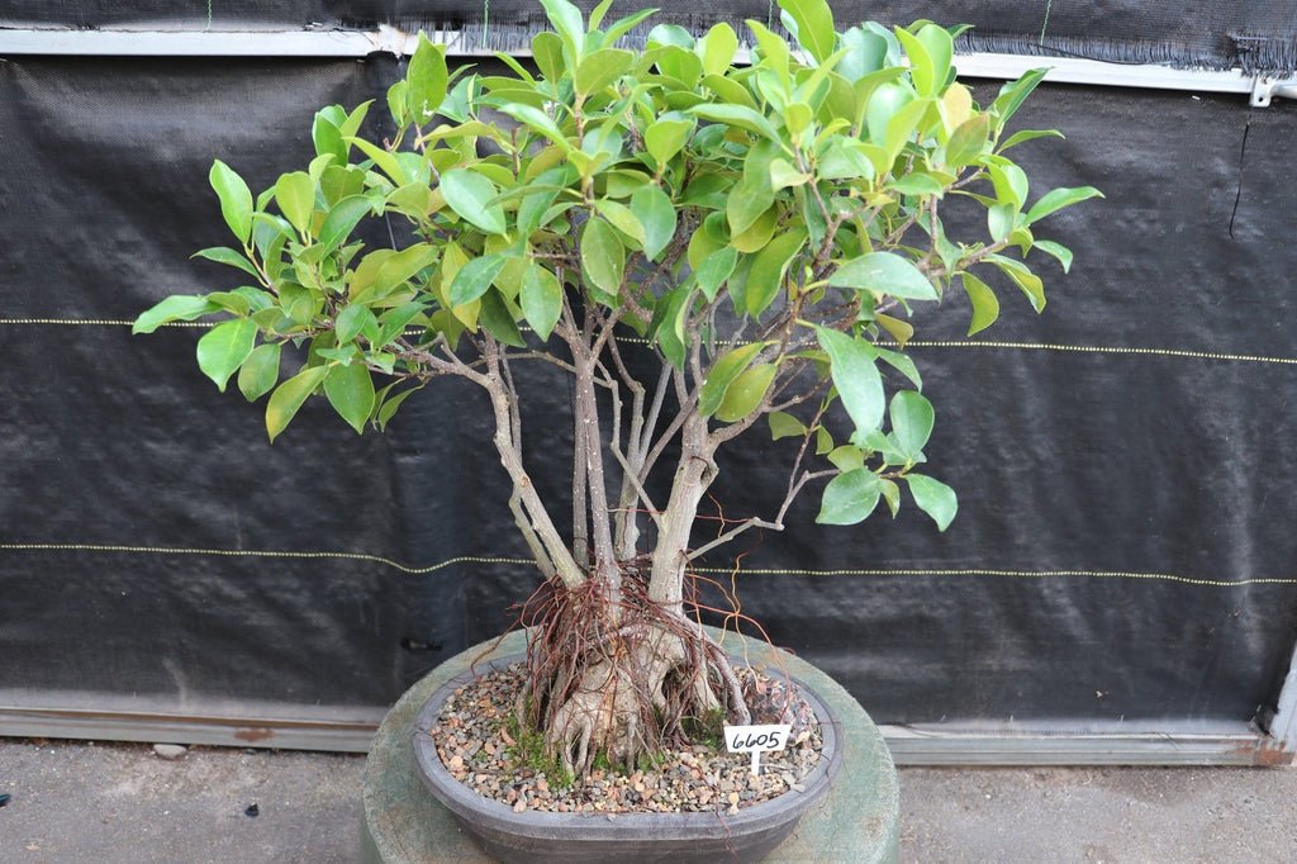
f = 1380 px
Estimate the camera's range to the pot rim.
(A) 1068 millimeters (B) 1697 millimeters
A

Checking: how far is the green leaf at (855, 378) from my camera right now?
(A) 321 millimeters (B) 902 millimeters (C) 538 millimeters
B

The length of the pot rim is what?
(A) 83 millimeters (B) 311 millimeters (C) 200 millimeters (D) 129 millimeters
B

